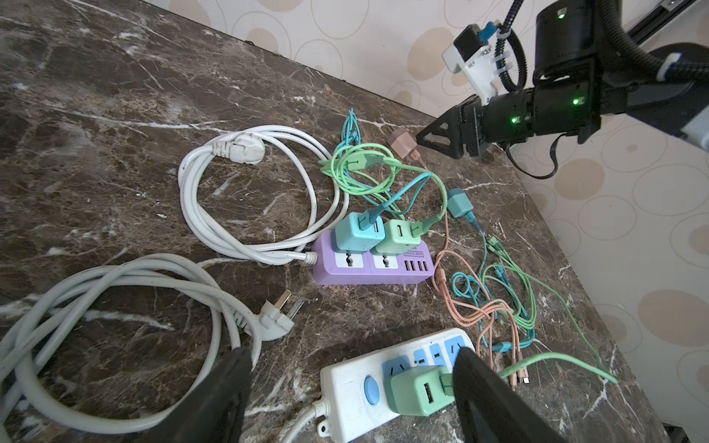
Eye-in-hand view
Question: So the gripper opens to 7 centimeters. Is the white plug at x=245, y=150 narrow enough for it?
Answer: yes

Question: Horizontally in the photo, is the path from the purple power strip to the white plug to the right or to the left?
Answer: left

Question: The green adapter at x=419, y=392 is the target. Which way does the white plug have to move in the image to reach it, right or left?
Answer: right

Question: The green adapter stays where it is. Does the purple power strip need to move up or down in the image to get there?
Answer: down

Question: Picture-wise, does getting the white plug to the green adapter require moving it down or up?
Answer: down

